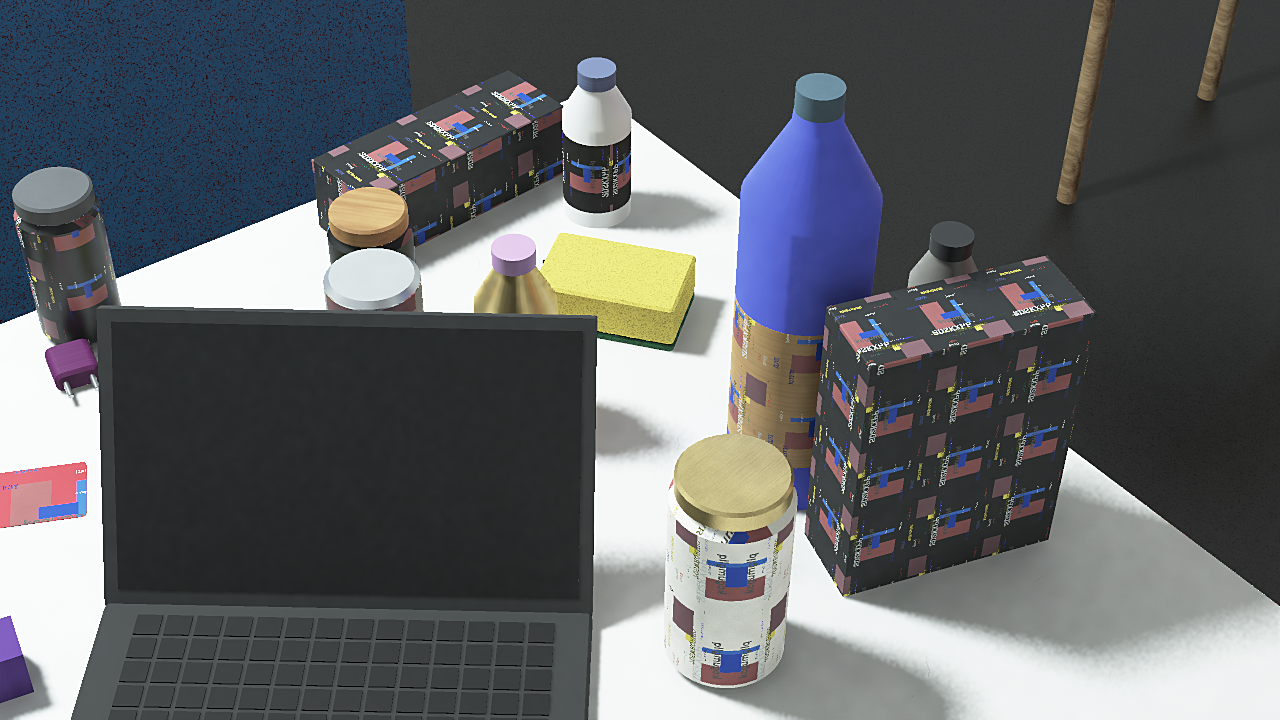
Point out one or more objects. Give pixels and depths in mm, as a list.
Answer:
- box [944, 421]: 1171 mm
- bottle [798, 268]: 1171 mm

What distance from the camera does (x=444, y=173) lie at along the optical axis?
150.2 cm

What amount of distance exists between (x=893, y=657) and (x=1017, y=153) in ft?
5.725

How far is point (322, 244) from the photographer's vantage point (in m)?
1.524

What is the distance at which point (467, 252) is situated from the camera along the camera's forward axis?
1.519 meters

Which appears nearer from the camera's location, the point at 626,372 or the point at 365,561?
the point at 365,561

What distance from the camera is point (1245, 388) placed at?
2.443 metres

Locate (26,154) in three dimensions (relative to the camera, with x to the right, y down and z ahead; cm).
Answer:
(-57.1, -19.1, 178.6)

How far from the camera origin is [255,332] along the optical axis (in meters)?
1.189

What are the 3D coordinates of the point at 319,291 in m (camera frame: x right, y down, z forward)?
(-0.247, -0.053, 1.479)

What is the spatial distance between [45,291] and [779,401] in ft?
1.790

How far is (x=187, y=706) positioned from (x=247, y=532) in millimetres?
116

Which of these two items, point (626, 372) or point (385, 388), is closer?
point (385, 388)

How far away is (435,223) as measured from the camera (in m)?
1.524

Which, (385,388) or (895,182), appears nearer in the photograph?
(385,388)

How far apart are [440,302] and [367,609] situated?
325mm

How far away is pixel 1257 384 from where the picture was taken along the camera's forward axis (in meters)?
2.449

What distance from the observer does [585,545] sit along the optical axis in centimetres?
121.0
